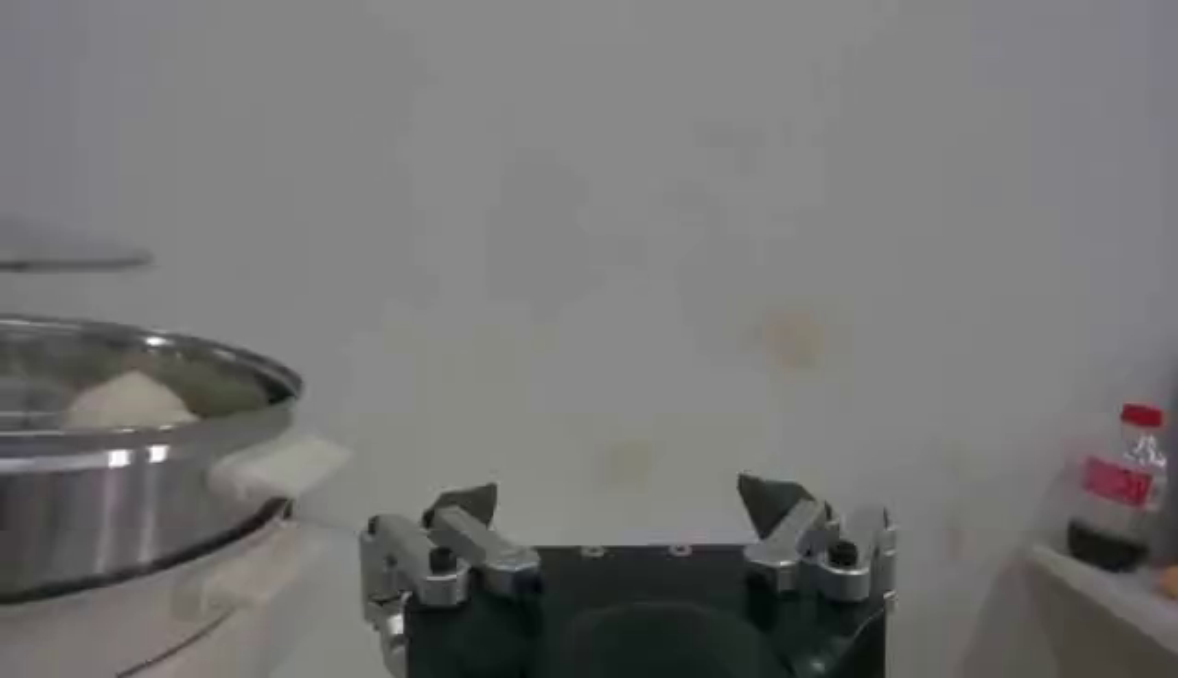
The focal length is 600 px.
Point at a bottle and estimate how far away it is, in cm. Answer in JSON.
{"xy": [1123, 474], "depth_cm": 57.7}
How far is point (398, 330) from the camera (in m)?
0.639
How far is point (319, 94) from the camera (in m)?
0.617
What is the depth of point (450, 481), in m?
0.653
